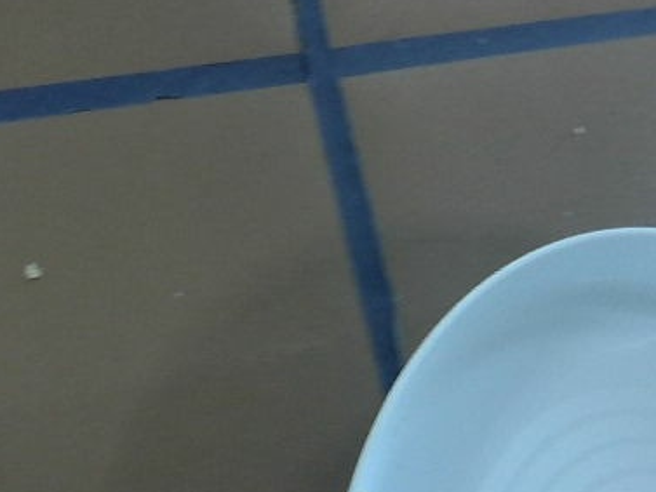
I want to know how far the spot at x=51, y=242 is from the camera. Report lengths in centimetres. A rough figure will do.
Approx. 21 cm.
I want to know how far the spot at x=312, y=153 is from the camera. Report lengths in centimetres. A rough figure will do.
Approx. 23 cm.
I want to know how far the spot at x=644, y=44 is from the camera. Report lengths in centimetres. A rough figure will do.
Approx. 26 cm.
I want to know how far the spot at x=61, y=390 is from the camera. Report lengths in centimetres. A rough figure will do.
Approx. 20 cm.
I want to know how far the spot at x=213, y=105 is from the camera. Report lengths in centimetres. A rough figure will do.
Approx. 23 cm.
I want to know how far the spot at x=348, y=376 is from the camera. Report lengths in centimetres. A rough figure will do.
Approx. 22 cm.
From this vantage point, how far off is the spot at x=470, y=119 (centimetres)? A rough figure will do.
Approx. 24 cm.
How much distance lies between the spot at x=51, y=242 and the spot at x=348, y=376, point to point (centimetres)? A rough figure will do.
Approx. 9 cm.
